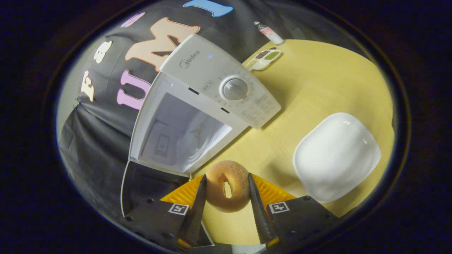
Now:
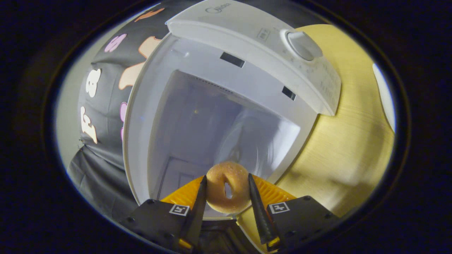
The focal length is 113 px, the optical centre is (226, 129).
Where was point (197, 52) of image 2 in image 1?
[177, 84]
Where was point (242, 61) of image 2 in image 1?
[198, 93]
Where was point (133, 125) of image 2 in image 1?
[143, 112]
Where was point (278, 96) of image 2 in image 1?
[218, 111]
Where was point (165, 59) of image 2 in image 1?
[161, 85]
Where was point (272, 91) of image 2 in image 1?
[213, 108]
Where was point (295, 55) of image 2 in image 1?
[223, 98]
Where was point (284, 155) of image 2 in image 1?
[219, 140]
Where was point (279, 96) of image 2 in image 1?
[219, 110]
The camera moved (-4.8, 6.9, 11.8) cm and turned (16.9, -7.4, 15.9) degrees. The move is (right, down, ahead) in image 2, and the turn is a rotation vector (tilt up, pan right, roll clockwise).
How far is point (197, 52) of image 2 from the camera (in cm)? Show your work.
Same point in image 1: (177, 84)
Lens distortion: too large to triangulate
Estimated depth ≈ 7.7 cm
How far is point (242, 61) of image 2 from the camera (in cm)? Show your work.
Same point in image 1: (198, 93)
Lens distortion: too large to triangulate
Estimated depth ≈ 8.8 cm
